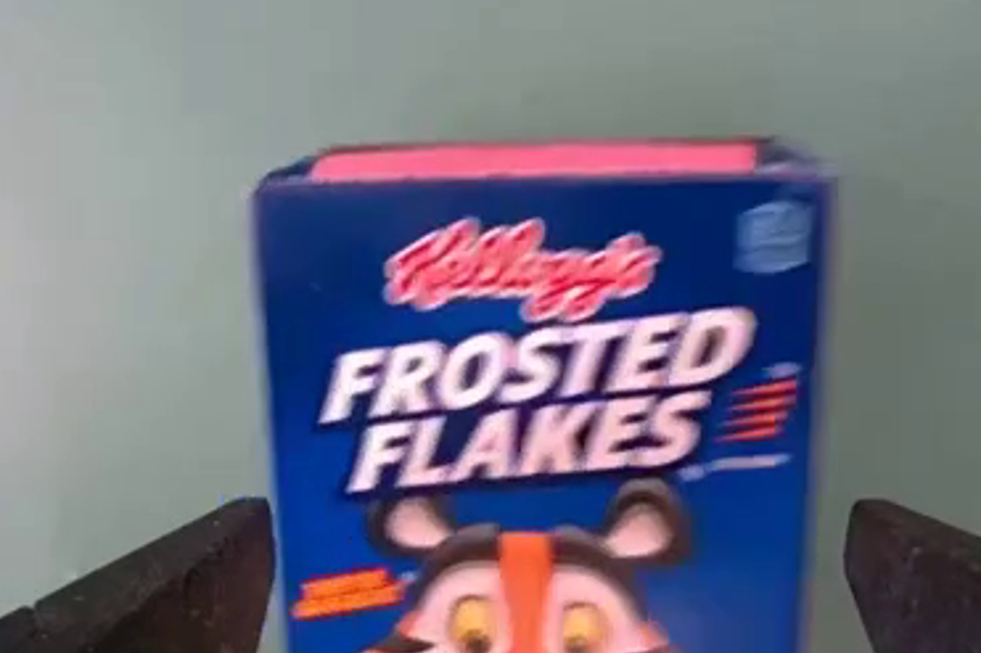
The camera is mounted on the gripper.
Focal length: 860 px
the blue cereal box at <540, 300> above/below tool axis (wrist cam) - Up by 1.2 inches
